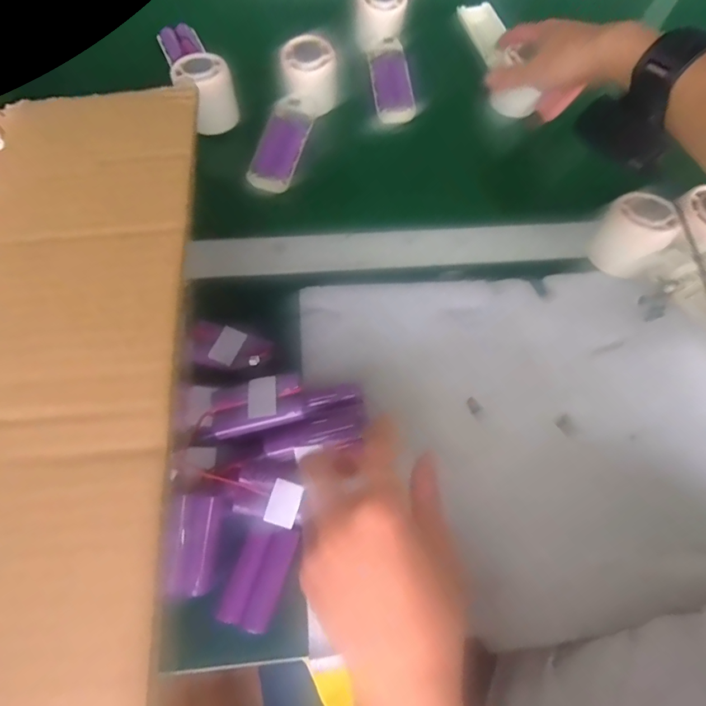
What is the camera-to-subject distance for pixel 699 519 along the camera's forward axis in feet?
1.03

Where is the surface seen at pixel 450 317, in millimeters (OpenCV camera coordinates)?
(84, -31, 372)

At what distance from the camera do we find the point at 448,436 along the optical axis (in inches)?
13.26

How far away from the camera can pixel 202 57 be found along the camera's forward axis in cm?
42.5

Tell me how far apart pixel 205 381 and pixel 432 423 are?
0.584 ft

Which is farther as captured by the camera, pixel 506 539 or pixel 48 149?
pixel 506 539

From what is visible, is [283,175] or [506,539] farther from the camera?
[283,175]

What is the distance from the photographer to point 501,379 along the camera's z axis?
361 mm

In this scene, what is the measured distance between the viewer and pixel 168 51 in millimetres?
480

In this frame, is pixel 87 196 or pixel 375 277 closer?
pixel 87 196

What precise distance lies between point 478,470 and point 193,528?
20.9 centimetres

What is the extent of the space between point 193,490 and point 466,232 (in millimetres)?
328

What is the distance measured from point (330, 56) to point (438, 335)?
309 mm

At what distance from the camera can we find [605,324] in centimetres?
37.8

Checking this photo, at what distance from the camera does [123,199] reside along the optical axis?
0.690ft

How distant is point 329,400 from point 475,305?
15.8 cm

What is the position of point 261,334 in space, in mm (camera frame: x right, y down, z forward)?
(-76, -15, 356)

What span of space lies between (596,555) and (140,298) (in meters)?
0.33

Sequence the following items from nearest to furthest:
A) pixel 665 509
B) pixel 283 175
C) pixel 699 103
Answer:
pixel 699 103, pixel 665 509, pixel 283 175

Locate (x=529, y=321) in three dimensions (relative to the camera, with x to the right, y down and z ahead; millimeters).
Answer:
(155, -27, 378)

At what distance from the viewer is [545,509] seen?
31.7cm

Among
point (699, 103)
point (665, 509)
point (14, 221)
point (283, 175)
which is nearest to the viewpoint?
point (14, 221)

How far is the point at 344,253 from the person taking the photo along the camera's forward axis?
1.338 ft
